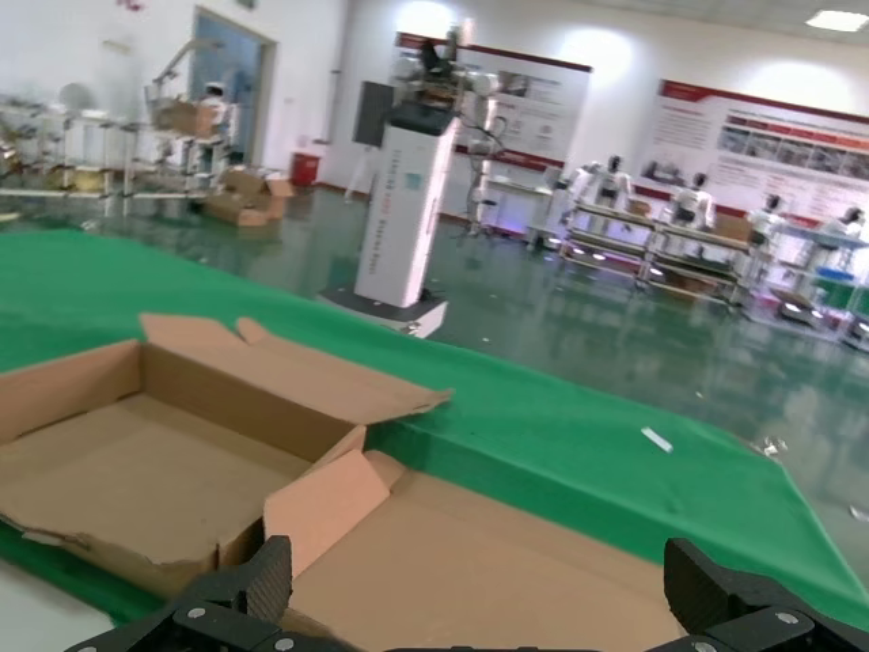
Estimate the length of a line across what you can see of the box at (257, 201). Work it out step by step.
True span: about 64.4 cm
Edges: (217, 194), (284, 207)
Span in the image = sqrt((284 - 217)^2 + (207 - 194)^2) = 68 px
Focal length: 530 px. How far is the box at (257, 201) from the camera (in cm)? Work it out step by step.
Depth = focal length * true span / span in the image = 530 * 64.4 / 68 = 501.9 cm
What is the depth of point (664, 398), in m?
3.040
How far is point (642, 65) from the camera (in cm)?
583.5
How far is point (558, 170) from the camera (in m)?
6.162
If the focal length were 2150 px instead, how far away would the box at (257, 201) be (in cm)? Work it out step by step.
Depth = focal length * true span / span in the image = 2150 * 64.4 / 68 = 2036.2 cm
